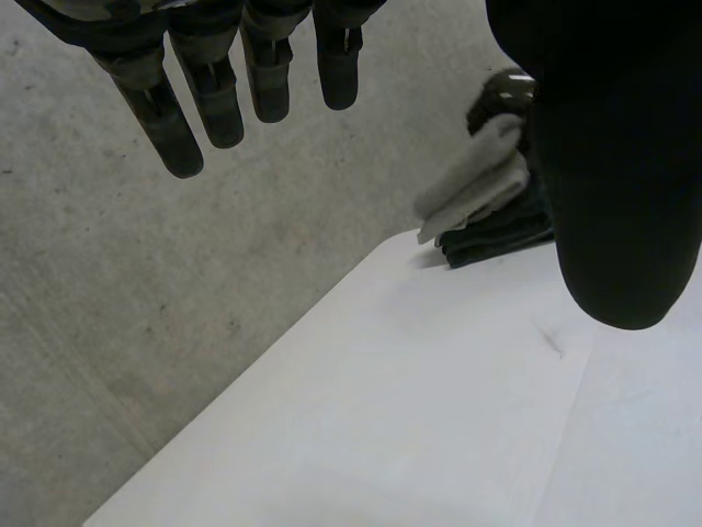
The real-world width of the cloth at (488, 176) is close to 87 mm.
The cloth at (488, 176) sits 569 mm from the camera.
At full length, the cloth at (488, 176) measures close to 205 mm.
